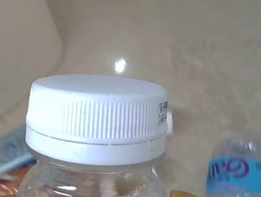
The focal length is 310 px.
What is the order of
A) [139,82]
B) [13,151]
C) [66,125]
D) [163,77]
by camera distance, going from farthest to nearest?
[163,77]
[13,151]
[139,82]
[66,125]

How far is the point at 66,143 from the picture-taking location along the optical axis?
0.235 feet

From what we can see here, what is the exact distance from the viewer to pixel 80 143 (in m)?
0.071

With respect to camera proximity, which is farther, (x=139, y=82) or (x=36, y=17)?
(x=36, y=17)

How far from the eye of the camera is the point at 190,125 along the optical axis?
445 mm

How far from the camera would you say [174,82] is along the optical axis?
487mm

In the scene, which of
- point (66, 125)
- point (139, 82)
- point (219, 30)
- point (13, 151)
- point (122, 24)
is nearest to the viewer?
point (66, 125)

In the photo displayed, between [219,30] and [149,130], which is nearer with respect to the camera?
[149,130]

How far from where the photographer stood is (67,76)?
0.315ft

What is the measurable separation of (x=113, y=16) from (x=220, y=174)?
1.173ft

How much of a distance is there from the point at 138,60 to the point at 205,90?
11.9 centimetres

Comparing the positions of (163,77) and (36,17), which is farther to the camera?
(163,77)

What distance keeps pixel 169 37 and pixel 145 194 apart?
1.561ft

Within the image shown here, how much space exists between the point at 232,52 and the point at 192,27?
81 millimetres

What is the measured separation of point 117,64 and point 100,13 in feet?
0.437

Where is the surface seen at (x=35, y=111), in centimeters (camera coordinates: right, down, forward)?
(-2.4, 0.3, 7.6)

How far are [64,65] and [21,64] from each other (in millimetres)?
98

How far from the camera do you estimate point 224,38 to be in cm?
51.7

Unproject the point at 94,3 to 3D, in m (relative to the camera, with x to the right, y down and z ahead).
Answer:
(-0.072, -0.189, 0.620)

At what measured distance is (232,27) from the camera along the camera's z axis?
527 mm

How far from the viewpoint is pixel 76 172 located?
0.250 feet

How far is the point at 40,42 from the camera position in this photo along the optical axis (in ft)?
1.564

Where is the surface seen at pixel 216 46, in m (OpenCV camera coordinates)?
(0.134, -0.081, 0.510)
